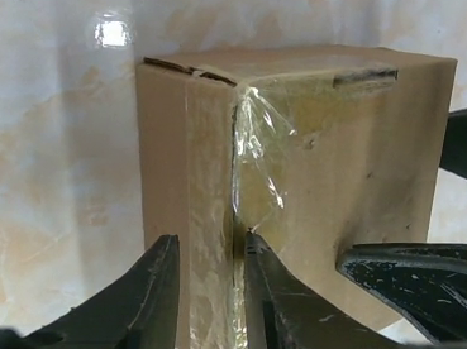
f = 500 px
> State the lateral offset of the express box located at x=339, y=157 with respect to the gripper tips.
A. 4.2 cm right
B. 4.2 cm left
A
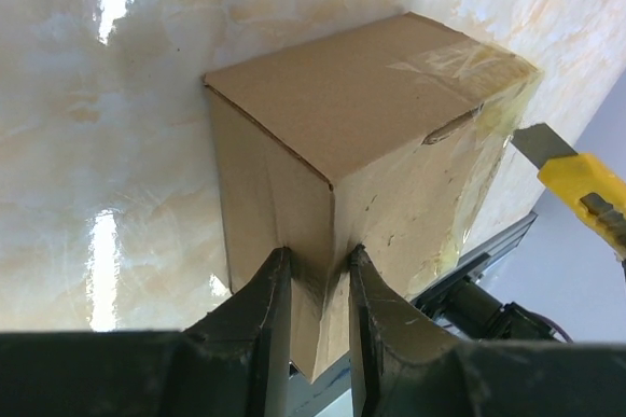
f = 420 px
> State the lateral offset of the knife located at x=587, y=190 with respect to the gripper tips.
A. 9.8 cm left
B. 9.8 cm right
B
